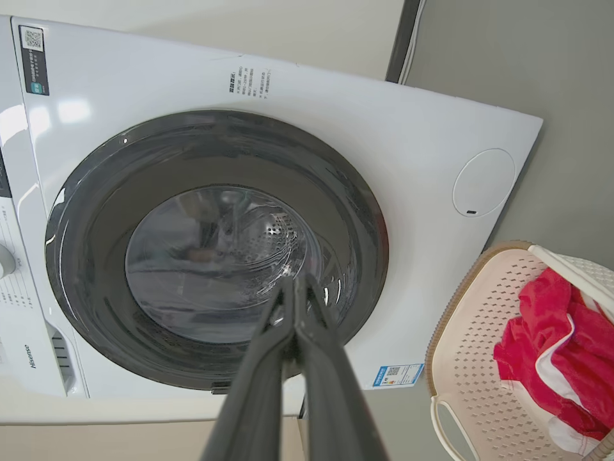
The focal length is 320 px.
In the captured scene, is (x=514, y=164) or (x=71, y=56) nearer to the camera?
(x=71, y=56)

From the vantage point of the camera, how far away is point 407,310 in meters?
0.588

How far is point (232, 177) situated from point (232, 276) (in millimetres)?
212

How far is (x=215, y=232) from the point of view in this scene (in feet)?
1.605

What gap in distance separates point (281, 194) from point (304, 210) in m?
0.041

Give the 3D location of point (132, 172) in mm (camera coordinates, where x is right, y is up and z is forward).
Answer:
(-207, 68, 363)

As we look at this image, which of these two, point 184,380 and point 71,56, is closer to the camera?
point 71,56

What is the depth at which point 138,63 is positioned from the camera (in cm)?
34.5

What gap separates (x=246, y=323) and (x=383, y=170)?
1.160 feet

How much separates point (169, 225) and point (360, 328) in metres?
0.357

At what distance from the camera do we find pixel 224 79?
36.9cm

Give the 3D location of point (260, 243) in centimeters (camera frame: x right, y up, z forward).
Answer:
(-7.5, -2.2, 51.5)

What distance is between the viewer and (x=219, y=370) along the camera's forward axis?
0.555 m

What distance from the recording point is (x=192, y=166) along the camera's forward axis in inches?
14.64

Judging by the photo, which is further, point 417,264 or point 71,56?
point 417,264

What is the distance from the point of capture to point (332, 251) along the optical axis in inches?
19.10

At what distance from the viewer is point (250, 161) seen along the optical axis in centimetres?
37.7

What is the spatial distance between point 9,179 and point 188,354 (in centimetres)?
37.0

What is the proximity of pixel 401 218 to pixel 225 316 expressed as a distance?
0.347 m

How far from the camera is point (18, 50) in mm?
323

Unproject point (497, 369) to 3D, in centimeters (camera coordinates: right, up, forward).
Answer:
(30.0, -21.9, 50.3)
